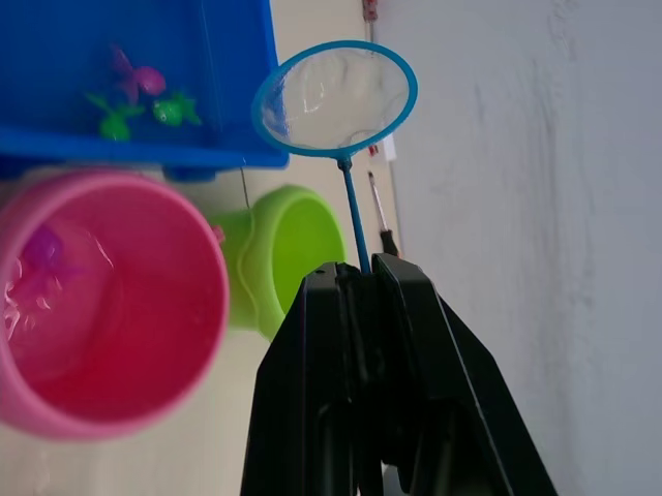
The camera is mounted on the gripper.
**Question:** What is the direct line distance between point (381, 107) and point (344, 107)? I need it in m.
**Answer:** approx. 0.016 meters

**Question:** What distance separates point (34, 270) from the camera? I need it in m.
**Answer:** approx. 0.199 meters

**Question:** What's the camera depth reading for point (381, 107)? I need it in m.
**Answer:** approx. 0.181 meters

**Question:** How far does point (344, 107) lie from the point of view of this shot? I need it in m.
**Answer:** approx. 0.184 meters

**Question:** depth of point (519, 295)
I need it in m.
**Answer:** approx. 0.657 meters

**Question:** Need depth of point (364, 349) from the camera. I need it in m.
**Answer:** approx. 0.067 meters

